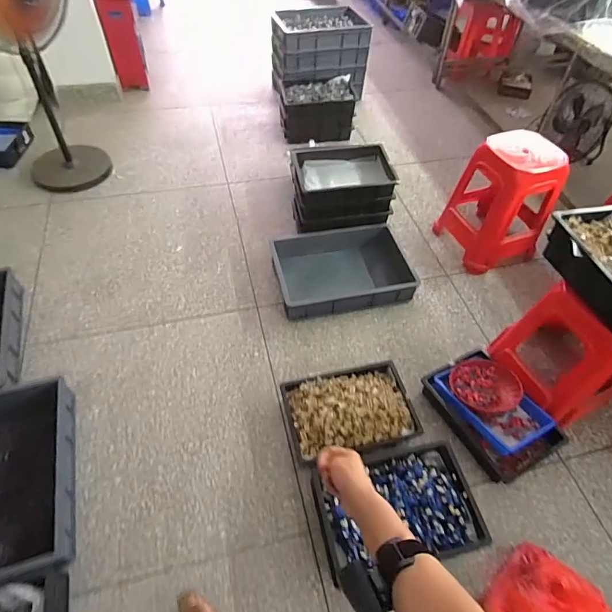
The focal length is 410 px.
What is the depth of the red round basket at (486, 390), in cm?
147.3
